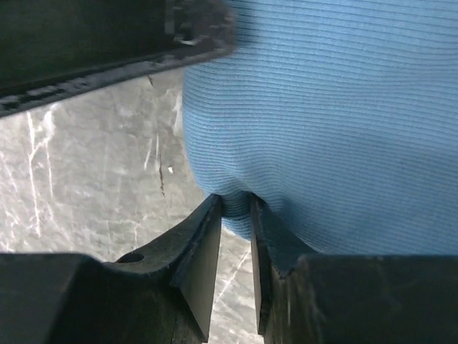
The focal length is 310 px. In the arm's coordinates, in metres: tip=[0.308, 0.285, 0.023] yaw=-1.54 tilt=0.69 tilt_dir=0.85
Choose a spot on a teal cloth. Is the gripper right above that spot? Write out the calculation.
Teal cloth: at (349, 112)
Spot straight below the gripper: (235, 201)
Gap right in the picture ≈ 0.046 m
Gap up in the picture ≈ 0.049 m
Picture right, in the arm's axes = (cos(yaw), sin(yaw)) = (cos(-1.54), sin(-1.54)) = (0.031, -1.000)
Picture up, in the arm's axes = (-sin(yaw), cos(yaw)) = (1.000, 0.031)
Move = gap right × picture right + gap up × picture up = 0.046 × (0.031, -1.000) + 0.049 × (1.000, 0.031) = (0.050, -0.044) m
Target = tip + move = (0.308, 0.285) + (0.050, -0.044) = (0.358, 0.241) m
Distance to move = √(0.050² + (-0.044)²) = 0.067 m
Lined up (within 0.02 m)? 0.067 ≥ 0.02, so no
